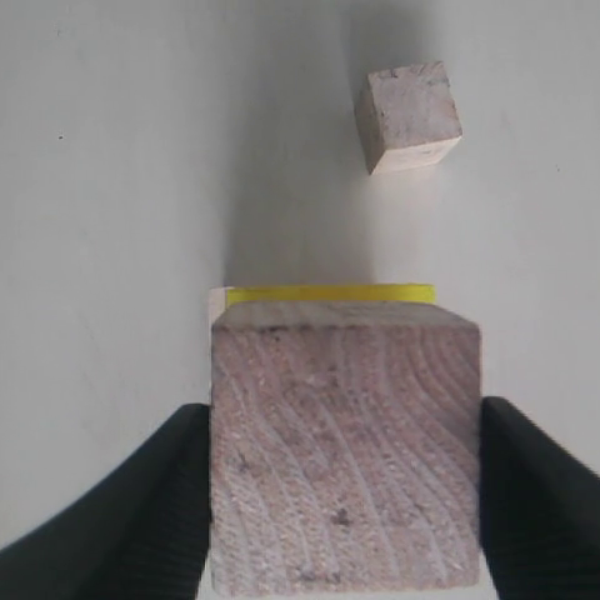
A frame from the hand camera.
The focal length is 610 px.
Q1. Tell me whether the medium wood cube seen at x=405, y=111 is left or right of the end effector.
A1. Right

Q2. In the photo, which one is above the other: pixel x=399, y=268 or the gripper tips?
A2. Pixel x=399, y=268

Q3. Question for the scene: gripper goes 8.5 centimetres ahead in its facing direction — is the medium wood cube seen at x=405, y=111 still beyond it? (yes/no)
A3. Yes

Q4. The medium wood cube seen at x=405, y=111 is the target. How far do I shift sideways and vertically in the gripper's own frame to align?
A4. Right 3.4 centimetres; up 4.5 centimetres

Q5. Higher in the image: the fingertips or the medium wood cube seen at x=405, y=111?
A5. The medium wood cube seen at x=405, y=111

